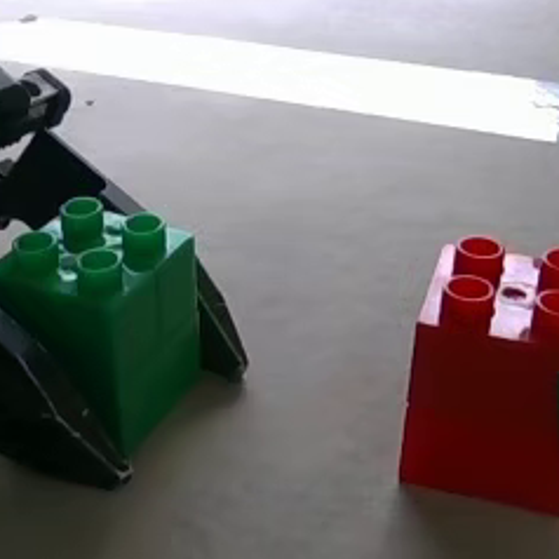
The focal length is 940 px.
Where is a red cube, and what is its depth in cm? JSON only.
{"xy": [501, 374], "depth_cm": 16.0}
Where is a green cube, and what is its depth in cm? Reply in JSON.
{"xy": [104, 308], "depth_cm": 18.1}
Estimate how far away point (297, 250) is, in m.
0.26
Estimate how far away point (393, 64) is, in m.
0.37
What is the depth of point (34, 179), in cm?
23.1
